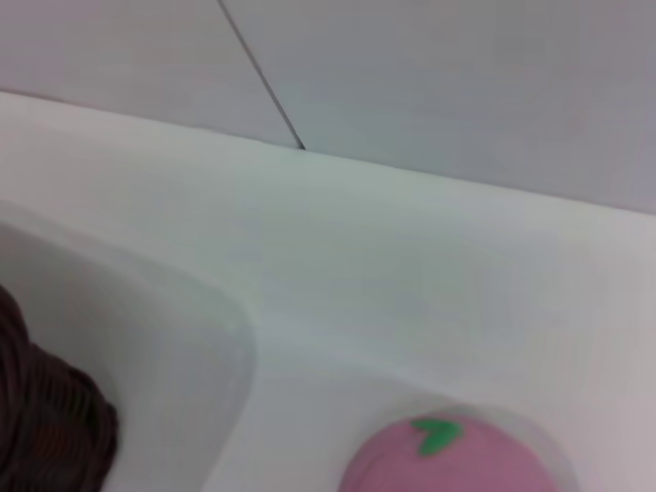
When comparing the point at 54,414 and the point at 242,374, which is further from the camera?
the point at 242,374

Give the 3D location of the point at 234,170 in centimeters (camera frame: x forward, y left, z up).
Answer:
(32.4, 5.3, 4.0)

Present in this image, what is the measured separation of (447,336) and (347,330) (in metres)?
0.042

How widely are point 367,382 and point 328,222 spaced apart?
8.0 cm

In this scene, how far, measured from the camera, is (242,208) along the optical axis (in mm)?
310

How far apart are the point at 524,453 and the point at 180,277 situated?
0.565 ft

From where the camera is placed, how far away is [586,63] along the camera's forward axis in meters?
0.190

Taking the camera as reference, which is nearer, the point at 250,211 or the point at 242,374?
the point at 242,374

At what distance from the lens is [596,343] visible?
0.230 metres

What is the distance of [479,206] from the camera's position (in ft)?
0.891

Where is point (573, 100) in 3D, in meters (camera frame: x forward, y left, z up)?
(0.207, -0.079, 0.048)

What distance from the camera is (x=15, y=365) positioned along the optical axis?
176 millimetres

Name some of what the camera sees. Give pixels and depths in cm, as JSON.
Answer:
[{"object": "peach", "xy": [452, 462], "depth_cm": 22.0}]

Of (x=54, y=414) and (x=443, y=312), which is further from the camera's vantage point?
(x=443, y=312)

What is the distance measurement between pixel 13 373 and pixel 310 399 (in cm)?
11.3

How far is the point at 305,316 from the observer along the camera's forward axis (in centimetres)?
27.0

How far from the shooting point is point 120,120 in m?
0.369

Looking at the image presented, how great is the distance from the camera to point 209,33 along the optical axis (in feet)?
0.847
